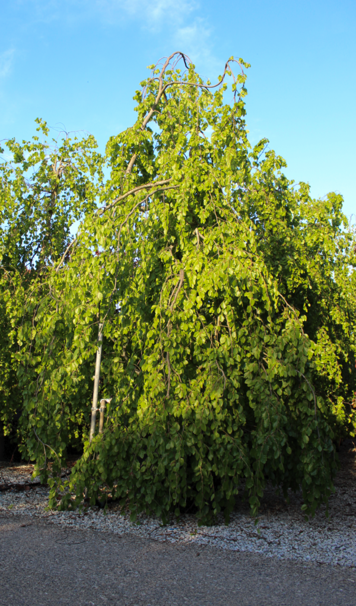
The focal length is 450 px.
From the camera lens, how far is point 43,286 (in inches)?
223

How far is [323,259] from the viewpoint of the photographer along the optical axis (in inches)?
274

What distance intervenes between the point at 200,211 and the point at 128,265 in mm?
912

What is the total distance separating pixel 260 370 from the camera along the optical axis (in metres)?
3.85

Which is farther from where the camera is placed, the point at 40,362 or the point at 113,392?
the point at 40,362

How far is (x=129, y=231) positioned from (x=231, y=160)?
1132 mm

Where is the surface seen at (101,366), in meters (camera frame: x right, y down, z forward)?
(-0.76, 0.63, 4.44)

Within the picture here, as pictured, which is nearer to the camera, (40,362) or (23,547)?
(23,547)

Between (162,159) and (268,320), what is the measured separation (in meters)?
1.82

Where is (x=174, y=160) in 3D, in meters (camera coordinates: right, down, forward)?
(-0.03, -1.32, 4.13)

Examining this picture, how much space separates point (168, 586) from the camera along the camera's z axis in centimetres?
289

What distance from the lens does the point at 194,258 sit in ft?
12.3

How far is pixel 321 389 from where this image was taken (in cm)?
661

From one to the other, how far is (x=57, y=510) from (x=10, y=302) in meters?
2.37

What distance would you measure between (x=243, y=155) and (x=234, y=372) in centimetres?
200

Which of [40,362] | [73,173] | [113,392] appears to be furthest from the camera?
[73,173]

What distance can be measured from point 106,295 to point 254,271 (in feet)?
4.06

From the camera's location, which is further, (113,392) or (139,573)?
(113,392)

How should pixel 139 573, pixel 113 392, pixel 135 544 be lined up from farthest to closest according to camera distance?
pixel 113 392, pixel 135 544, pixel 139 573

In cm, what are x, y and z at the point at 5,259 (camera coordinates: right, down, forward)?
(-237, -60, 612)

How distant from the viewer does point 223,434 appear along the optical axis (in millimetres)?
3816

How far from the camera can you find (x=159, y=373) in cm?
382

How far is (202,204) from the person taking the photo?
445 cm
